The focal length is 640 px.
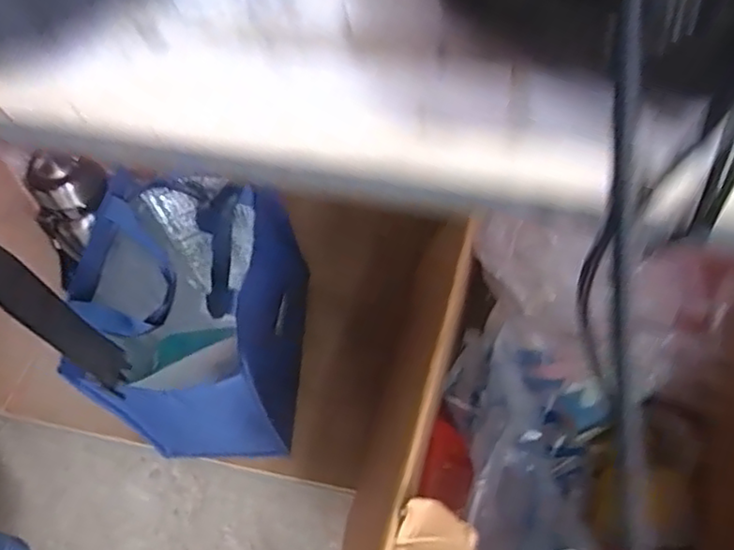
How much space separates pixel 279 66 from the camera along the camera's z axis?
0.240m

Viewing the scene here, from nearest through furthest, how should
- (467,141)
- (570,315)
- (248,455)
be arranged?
(467,141)
(570,315)
(248,455)

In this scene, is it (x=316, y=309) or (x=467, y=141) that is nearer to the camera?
(x=467, y=141)

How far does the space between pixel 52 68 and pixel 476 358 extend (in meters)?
0.541

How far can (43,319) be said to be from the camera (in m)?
0.354

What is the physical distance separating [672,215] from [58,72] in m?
0.216

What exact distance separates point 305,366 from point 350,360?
0.064 metres

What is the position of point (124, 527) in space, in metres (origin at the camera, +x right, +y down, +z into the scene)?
(-0.332, 0.347, 0.888)

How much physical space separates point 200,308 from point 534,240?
48.8 centimetres

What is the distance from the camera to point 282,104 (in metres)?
0.235

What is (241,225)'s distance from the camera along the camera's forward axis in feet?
2.576

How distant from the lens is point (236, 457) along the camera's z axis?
29.40 inches

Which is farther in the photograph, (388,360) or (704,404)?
(388,360)

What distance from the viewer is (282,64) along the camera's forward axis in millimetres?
240

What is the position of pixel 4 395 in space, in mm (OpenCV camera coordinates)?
(-466, 155, 837)

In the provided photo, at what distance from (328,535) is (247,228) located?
1.375 feet

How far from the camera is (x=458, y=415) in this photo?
2.272 feet

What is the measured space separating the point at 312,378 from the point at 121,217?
1.119 ft

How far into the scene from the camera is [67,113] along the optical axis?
0.793 feet

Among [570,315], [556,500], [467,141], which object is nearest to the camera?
[467,141]

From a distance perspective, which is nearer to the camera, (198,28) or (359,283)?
(198,28)

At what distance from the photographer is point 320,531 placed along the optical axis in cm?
85.7

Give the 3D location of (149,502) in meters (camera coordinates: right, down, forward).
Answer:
(-0.304, 0.319, 0.905)
